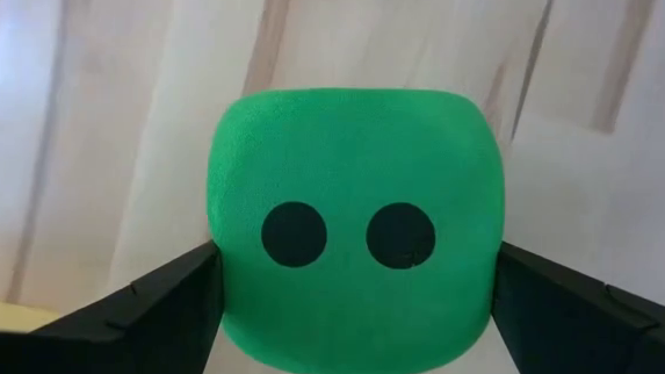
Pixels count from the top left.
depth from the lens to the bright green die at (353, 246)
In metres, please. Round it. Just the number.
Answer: 0.09
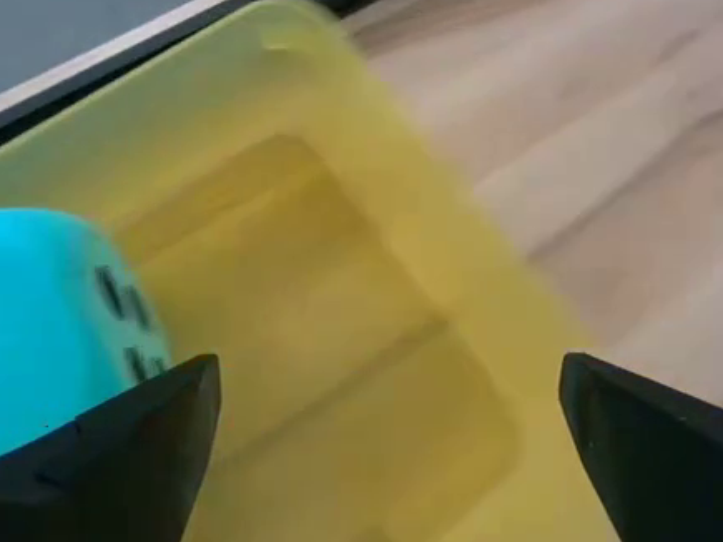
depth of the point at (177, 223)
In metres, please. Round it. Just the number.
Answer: 0.21
